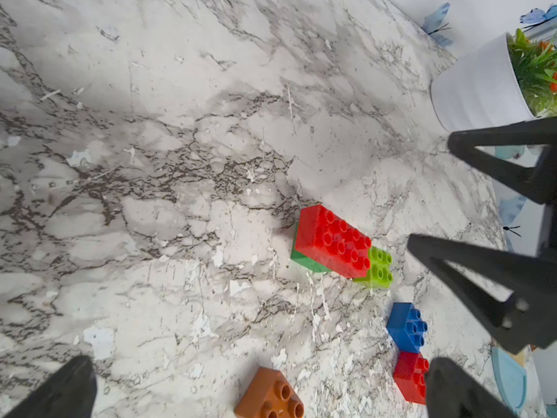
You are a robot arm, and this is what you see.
(1) If I'm looking through this camera, how far away is the lime green brick at (376, 283) in centimeters?
Solution: 31.3 cm
(2) Looking at the blue brick at (407, 328), how wide is it in centimeters?
Solution: 4.1 cm
